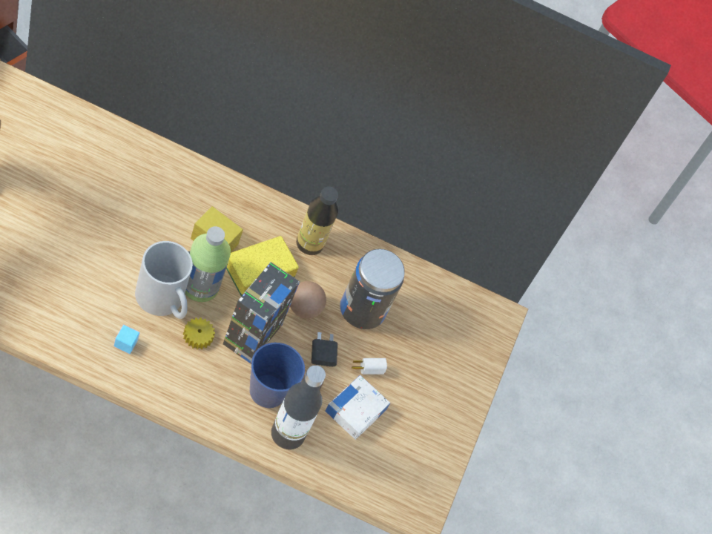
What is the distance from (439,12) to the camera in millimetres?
2759

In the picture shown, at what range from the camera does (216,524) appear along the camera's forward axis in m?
3.573

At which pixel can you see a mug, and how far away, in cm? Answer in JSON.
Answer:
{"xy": [164, 279], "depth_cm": 284.3}

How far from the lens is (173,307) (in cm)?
278.9

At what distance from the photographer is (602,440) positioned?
12.819 feet

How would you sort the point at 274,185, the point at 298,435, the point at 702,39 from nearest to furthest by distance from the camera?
the point at 298,435, the point at 274,185, the point at 702,39

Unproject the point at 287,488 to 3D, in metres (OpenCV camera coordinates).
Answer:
(-0.155, 0.501, 3.656)

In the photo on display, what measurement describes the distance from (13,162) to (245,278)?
473mm

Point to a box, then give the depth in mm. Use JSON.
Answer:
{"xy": [357, 407], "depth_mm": 2776}

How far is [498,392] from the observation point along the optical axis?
153.83 inches

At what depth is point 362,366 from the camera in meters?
2.838

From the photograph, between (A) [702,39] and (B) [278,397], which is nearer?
(B) [278,397]

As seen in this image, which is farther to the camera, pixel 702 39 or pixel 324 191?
pixel 702 39

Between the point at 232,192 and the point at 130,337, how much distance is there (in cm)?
37.8

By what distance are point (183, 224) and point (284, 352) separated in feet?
1.113

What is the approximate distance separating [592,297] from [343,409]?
1.492m

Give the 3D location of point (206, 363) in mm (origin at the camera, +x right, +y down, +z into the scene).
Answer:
(-258, 167, 2785)

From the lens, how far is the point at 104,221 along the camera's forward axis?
288.0cm

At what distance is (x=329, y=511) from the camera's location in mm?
3651
